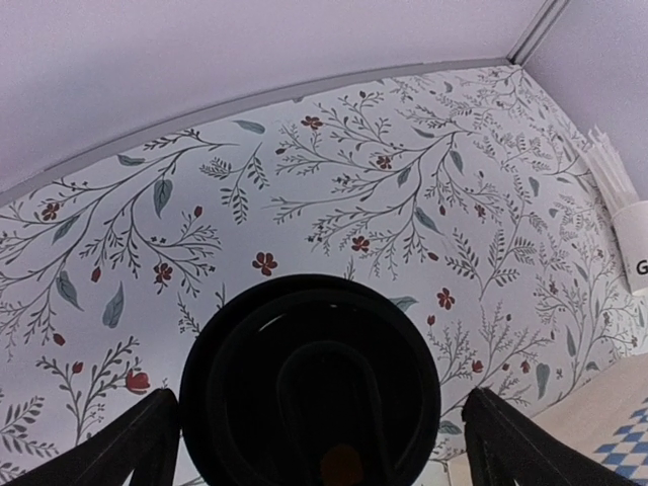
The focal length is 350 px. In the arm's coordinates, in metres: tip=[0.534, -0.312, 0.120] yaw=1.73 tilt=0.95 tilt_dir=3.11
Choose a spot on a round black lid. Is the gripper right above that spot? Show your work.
Round black lid: at (310, 379)
Where the gripper would land: (322, 412)
Error right in the picture ≈ -0.004 m
Error up in the picture ≈ 0.010 m
Picture right, in the arm's axes = (cos(yaw), sin(yaw)) = (cos(1.73), sin(1.73)) = (-0.159, 0.987)
Picture up, in the arm's axes = (-sin(yaw), cos(yaw)) = (-0.987, -0.159)
Move = error right · picture right + error up · picture up = -0.004 · (-0.159, 0.987) + 0.010 · (-0.987, -0.159) = (-0.009, -0.006) m
Goal = tip + move = (0.534, -0.312) + (-0.009, -0.006) = (0.525, -0.318) m
Distance to move = √((-0.009)² + (-0.006)²) = 0.011 m
Lined up (within 0.02 m)? 0.011 < 0.02, so yes
